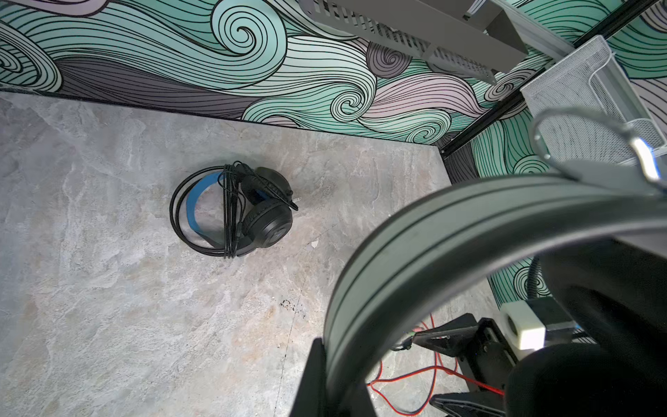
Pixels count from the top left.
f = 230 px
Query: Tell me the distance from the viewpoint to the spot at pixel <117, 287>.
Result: 0.383 meters.
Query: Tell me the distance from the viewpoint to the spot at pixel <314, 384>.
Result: 0.069 meters.
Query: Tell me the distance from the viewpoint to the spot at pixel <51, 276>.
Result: 0.358 meters.
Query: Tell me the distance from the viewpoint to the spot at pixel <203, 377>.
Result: 0.386 meters.
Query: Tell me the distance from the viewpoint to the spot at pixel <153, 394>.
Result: 0.355 meters.
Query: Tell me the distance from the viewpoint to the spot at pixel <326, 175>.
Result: 0.631 meters.
